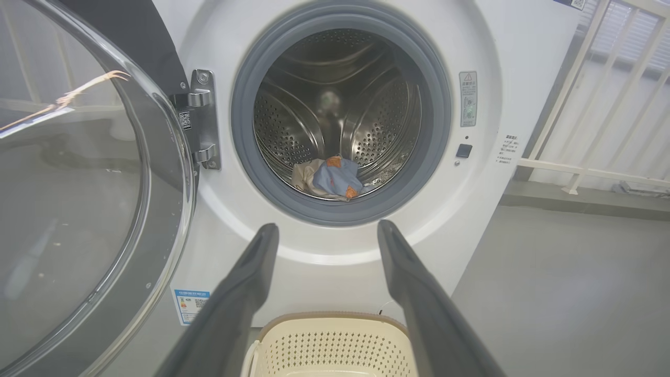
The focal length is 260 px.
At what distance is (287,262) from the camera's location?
462mm

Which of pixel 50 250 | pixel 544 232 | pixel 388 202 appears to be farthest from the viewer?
pixel 544 232

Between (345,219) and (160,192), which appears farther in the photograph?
(345,219)

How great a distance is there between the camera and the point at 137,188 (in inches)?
9.52

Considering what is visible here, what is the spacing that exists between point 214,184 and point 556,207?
1589mm

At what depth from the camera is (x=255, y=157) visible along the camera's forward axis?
15.15 inches

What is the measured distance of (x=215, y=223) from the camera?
1.348 ft

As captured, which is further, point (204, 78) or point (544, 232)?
point (544, 232)

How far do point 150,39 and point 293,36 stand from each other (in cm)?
15.4

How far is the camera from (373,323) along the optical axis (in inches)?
18.52

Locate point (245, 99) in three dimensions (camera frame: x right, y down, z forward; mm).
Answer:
(-121, -114, 343)

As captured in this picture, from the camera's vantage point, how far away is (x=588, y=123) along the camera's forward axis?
4.156 feet

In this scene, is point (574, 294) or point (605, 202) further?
point (605, 202)

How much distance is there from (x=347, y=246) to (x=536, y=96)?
0.383m

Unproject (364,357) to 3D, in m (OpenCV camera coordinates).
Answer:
(0.057, 0.344, 0.499)

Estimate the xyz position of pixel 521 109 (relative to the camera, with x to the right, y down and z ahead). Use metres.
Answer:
(0.275, -0.110, 0.369)

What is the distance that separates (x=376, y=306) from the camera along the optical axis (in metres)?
0.540

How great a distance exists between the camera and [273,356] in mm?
444

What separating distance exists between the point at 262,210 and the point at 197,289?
8.53 inches

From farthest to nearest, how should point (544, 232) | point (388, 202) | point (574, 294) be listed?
point (544, 232) > point (574, 294) > point (388, 202)

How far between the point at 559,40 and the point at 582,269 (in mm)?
950

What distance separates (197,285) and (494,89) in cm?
59.7

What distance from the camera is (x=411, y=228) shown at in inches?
18.62
